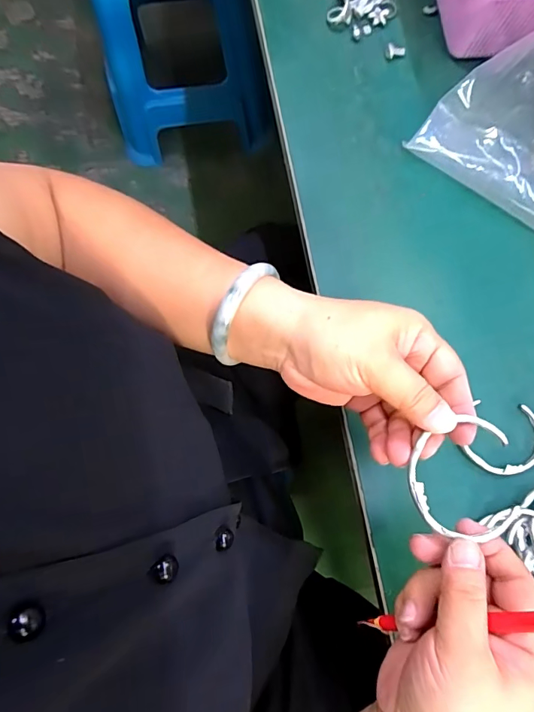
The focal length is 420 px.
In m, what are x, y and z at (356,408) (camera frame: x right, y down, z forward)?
(0.060, 0.038, 0.264)

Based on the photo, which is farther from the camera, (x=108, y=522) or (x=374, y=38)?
(x=374, y=38)

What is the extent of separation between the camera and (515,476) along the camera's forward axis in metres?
0.29

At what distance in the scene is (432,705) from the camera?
0.17m

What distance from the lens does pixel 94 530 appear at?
15.3 centimetres

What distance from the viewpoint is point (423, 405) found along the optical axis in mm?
214

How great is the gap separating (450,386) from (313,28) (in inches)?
15.34

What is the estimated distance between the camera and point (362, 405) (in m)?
0.26

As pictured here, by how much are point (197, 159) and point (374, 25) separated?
0.90m

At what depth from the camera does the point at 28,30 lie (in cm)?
141.6

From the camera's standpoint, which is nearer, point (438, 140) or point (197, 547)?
point (197, 547)

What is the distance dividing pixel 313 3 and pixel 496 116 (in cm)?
22.0

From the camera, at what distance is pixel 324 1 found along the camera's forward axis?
0.44 meters

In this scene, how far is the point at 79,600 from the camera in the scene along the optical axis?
143 mm

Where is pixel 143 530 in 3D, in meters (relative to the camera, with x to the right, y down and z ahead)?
(-0.048, 0.072, 0.164)

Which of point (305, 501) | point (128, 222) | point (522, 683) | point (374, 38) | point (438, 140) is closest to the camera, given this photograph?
point (522, 683)

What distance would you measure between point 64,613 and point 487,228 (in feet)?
1.28

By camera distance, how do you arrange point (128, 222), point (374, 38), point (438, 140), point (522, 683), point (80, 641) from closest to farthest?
point (80, 641), point (522, 683), point (128, 222), point (438, 140), point (374, 38)

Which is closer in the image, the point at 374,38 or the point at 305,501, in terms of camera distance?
the point at 374,38

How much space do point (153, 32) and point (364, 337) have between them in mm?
1551

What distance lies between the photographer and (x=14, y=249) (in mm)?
203

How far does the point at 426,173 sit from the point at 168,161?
41.36 inches

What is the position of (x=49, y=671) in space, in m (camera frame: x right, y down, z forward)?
(-0.070, 0.105, 0.131)
